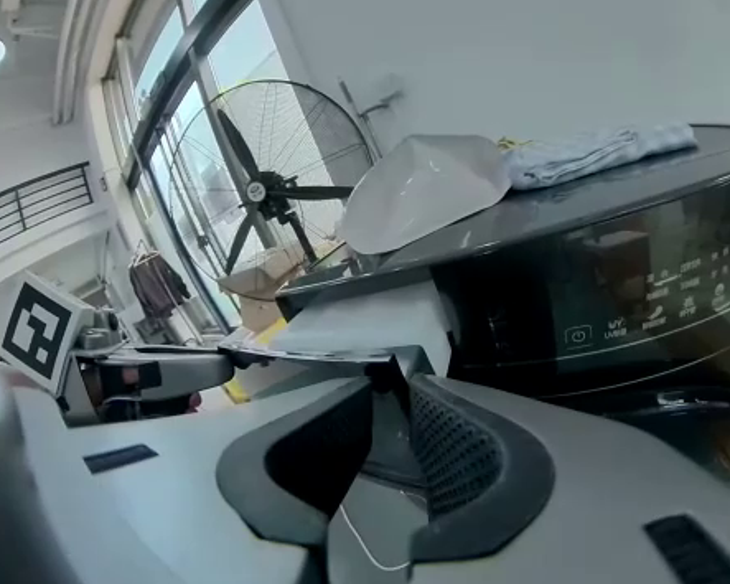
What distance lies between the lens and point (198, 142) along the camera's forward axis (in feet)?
5.484

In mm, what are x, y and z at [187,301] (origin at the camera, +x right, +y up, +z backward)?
(-2299, -176, -2939)

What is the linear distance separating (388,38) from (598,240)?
3.209 ft

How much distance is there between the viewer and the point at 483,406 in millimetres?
77

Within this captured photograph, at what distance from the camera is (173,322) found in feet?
10.137

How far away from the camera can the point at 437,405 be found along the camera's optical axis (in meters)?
0.087

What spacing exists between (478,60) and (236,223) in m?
1.974

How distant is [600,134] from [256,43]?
1.932 m

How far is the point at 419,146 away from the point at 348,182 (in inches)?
26.22

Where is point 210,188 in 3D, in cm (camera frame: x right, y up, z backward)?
(-134.4, 82.8, -185.5)

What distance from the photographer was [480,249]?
0.143 metres

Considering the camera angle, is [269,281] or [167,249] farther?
[167,249]

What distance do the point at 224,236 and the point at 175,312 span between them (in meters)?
1.778

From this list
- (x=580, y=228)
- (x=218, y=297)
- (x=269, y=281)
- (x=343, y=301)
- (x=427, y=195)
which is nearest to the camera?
(x=580, y=228)

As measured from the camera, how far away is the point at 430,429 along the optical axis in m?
0.091

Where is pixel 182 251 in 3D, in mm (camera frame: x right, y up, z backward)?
(-2114, 397, -2548)

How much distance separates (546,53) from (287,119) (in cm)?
89.8

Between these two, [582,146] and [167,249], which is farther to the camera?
[167,249]

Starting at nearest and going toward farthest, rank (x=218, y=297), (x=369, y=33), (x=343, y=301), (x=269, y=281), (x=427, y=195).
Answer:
1. (x=427, y=195)
2. (x=343, y=301)
3. (x=369, y=33)
4. (x=269, y=281)
5. (x=218, y=297)

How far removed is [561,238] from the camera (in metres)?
0.114

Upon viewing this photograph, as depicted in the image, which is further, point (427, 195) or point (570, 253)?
point (427, 195)

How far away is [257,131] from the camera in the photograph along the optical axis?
75.0 cm

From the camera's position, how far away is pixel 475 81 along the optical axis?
0.572 m
